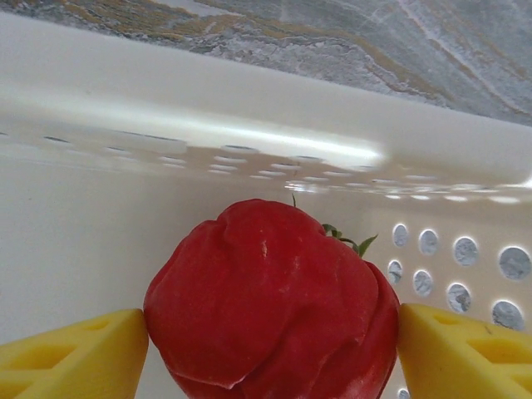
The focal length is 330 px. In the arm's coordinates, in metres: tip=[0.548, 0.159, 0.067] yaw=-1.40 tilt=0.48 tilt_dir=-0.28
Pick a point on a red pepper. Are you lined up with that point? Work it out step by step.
Red pepper: pixel (266, 274)
Where the gripper would land: (270, 322)
Error right in the image ≈ -0.003 m
Error up in the image ≈ 0.017 m
Image right, in the arm's axes = (cos(yaw), sin(yaw)) = (cos(-1.40), sin(-1.40)) = (0.170, -0.985)
Image up, in the arm's axes = (-sin(yaw), cos(yaw)) = (0.985, 0.170)
Move = error right × image right + error up × image up = -0.003 × (0.170, -0.985) + 0.017 × (0.985, 0.170) = (0.016, 0.006) m
Goal = tip + move = (0.548, 0.159) + (0.016, 0.006) = (0.564, 0.165) m
Length of the move = √(0.016² + 0.006²) = 0.017 m
Lined up (within 0.02 m)? 0.017 < 0.02, so yes
